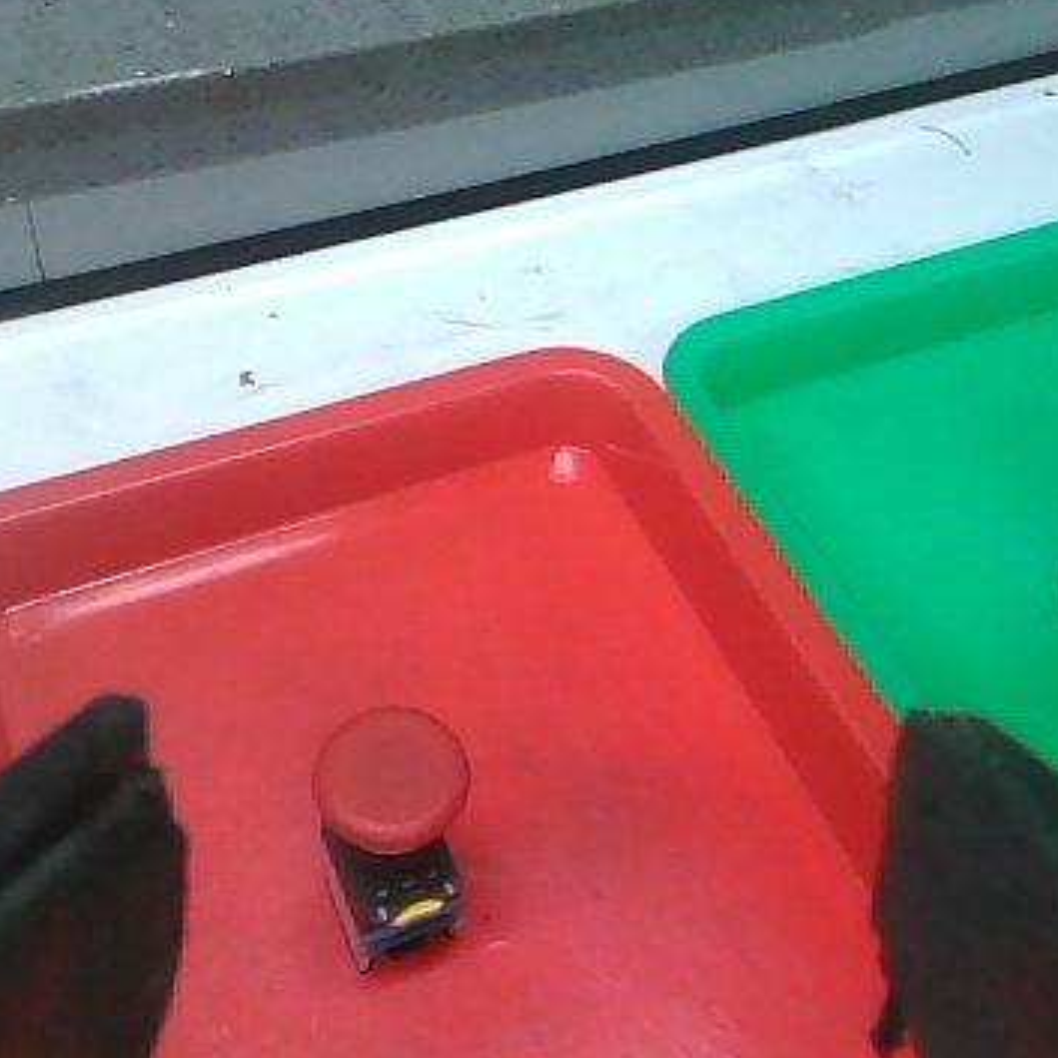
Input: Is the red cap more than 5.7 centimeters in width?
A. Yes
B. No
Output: B
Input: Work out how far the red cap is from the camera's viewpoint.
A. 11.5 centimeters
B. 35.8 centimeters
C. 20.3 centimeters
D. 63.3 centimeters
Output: B
